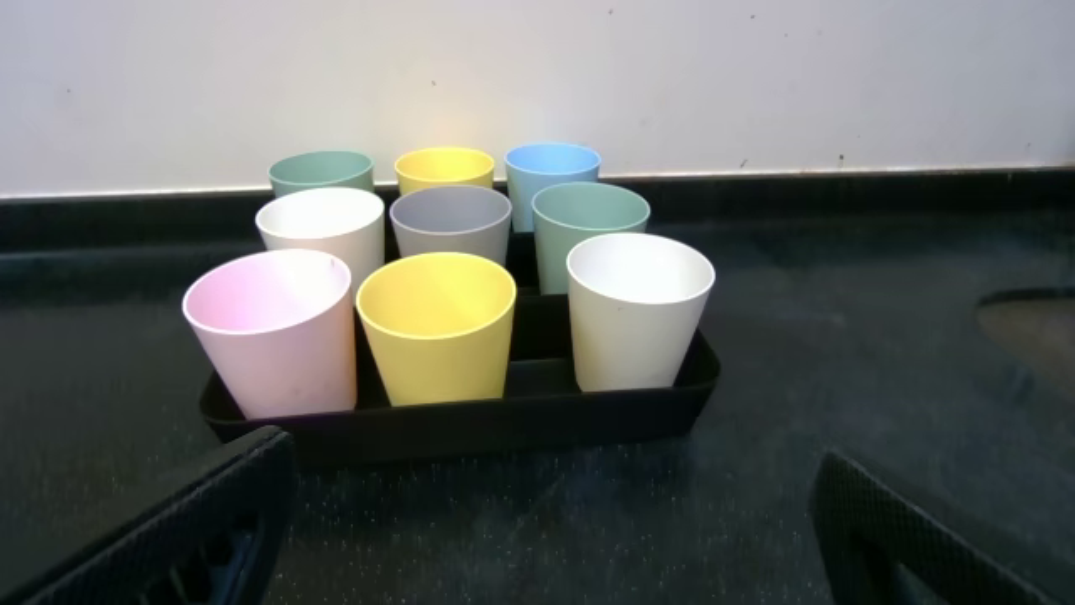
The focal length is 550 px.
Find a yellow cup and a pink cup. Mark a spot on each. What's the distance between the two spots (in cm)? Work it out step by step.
Yellow cup: at (434, 301), depth ≈ 30.8 cm
Pink cup: at (266, 308), depth ≈ 29.5 cm
Difference across the image ≈ 8.9 cm
Depth difference = 30.8 − 29.5 = 1.3 cm
Distance = √(difference across the image² + depth difference²) = √(8.9² + 1.3²) = 9.0 cm
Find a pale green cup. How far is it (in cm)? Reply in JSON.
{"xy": [583, 210], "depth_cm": 39.9}
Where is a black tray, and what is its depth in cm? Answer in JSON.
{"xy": [546, 417], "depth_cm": 28.2}
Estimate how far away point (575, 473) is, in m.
0.284
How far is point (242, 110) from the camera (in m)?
0.449
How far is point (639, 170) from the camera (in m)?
0.510
